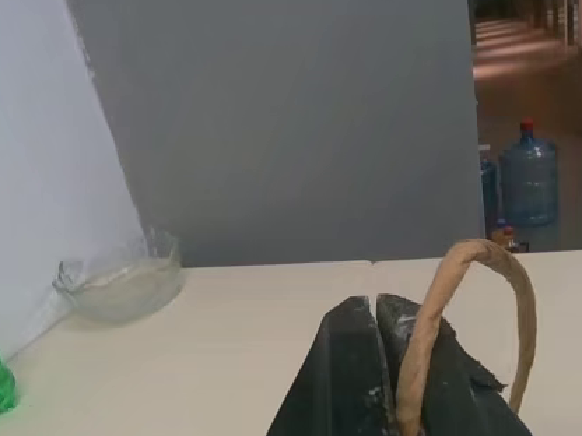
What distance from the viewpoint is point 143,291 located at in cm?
70.2

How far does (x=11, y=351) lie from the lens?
0.683 meters

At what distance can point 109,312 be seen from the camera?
2.285 ft

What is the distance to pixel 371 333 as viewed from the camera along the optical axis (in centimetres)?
7.5

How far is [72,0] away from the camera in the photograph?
808 millimetres

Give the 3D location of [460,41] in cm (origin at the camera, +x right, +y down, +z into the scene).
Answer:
(24.5, -25.4, 79.8)

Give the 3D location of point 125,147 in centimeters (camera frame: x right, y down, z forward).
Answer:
(-25.1, -10.6, 87.3)

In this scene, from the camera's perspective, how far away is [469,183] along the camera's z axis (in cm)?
86.9

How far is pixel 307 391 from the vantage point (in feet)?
0.224

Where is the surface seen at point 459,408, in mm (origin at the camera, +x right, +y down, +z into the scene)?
(20, 22, 62)

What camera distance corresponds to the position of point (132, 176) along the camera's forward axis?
0.887 meters

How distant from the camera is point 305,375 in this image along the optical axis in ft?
0.237

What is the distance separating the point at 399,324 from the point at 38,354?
0.694m
